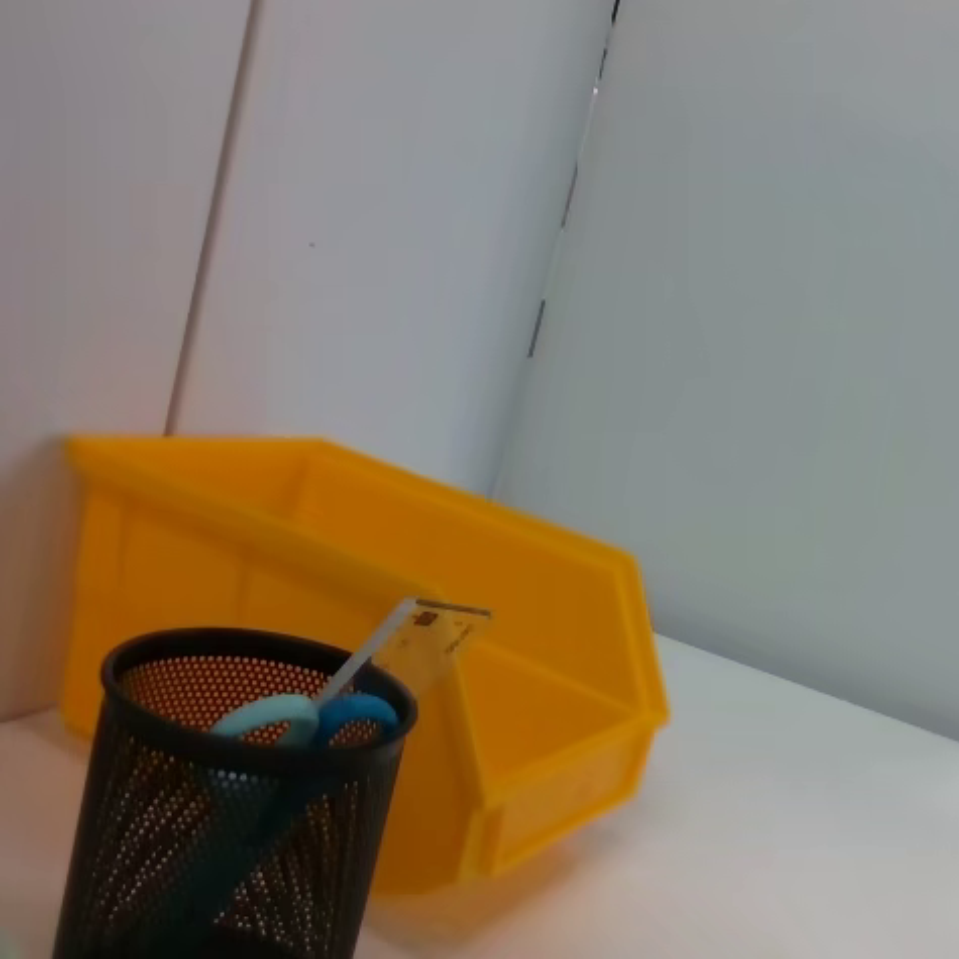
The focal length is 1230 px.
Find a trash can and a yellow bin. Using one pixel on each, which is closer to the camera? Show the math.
Trash can: pixel (223, 846), depth ≈ 30.1 cm
Yellow bin: pixel (289, 536), depth ≈ 43.1 cm
Comparison: 30.1 < 43.1
Closer: trash can
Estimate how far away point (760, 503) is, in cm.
86.1
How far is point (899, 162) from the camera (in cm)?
81.7
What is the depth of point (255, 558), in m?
0.441
